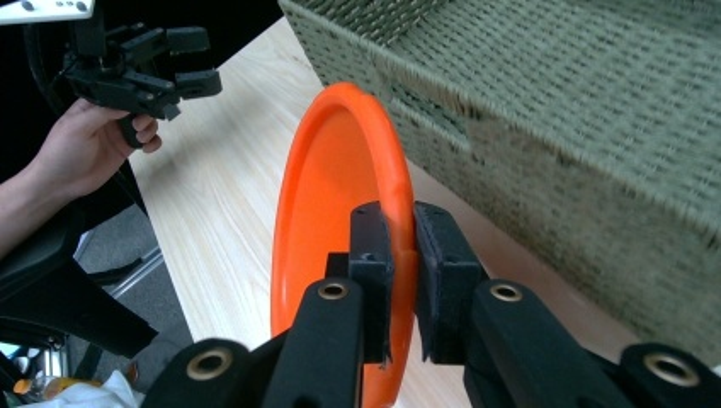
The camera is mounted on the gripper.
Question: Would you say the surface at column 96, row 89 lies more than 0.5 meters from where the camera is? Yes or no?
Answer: no

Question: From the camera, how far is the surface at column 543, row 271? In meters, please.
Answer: About 0.247 meters.

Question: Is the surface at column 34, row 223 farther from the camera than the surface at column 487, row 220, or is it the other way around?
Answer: the surface at column 34, row 223

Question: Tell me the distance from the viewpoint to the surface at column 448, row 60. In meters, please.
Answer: Looks like 0.382 meters.

